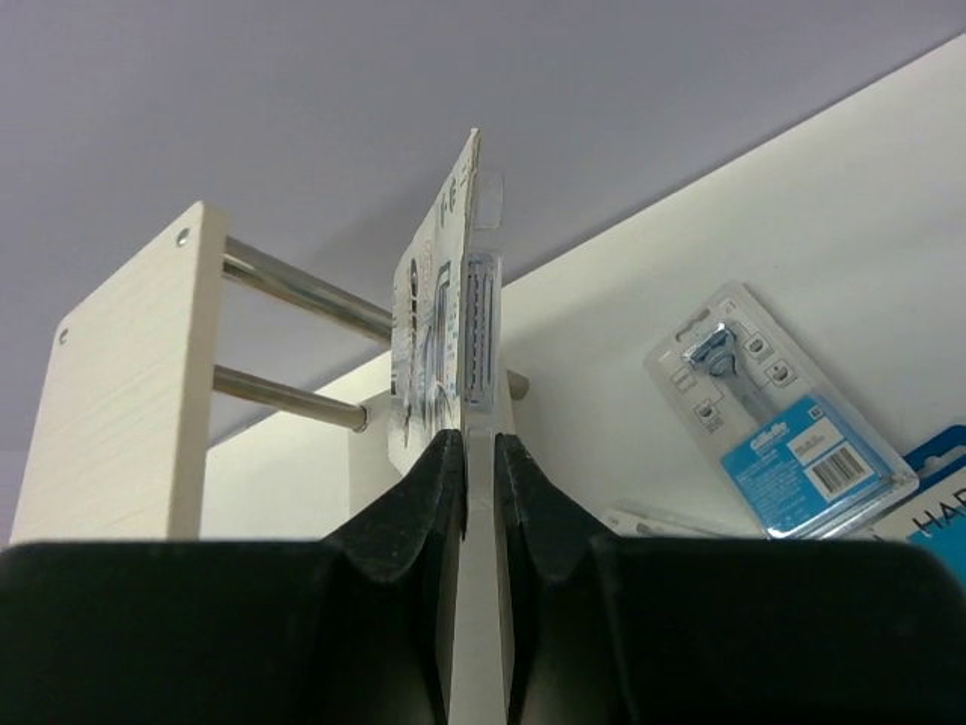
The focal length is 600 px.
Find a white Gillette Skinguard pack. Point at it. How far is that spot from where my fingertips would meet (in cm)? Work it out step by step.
Where the fingertips would meet: at (468, 435), depth ≈ 14.9 cm
White Gillette Skinguard pack: at (809, 467), depth ≈ 39.0 cm
Forward = object depth - fingertip depth = 39.0 - 14.9 = 24.1 cm
Right of the fingertips ≈ 22.1 cm
Down from the fingertips ≈ 5.2 cm
Total distance = sqrt(forward^2 + right^2 + down^2) = sqrt(24.1^2 + 22.1^2 + 5.2^2) = 33.1 cm
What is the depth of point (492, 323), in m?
0.154
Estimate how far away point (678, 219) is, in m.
0.537
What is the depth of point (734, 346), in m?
0.468
